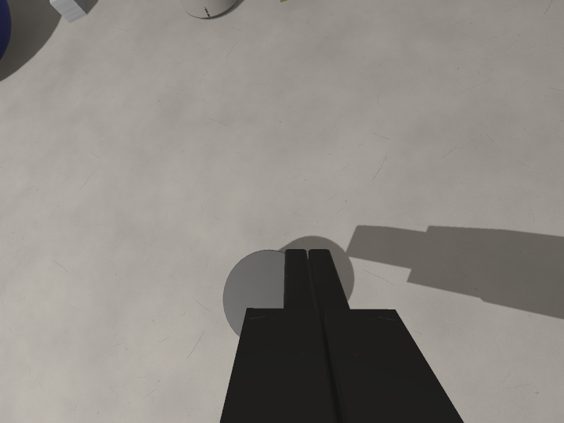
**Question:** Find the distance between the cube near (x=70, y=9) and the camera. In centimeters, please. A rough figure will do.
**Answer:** 31 cm

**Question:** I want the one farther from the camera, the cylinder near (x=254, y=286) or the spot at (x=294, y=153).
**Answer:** the spot at (x=294, y=153)

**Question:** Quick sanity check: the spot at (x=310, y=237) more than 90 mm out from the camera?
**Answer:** yes

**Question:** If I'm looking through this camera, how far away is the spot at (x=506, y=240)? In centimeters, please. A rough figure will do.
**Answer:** 17 cm

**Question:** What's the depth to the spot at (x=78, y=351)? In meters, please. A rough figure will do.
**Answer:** 0.20 m

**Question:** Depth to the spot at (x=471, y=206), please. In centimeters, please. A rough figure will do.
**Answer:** 18 cm

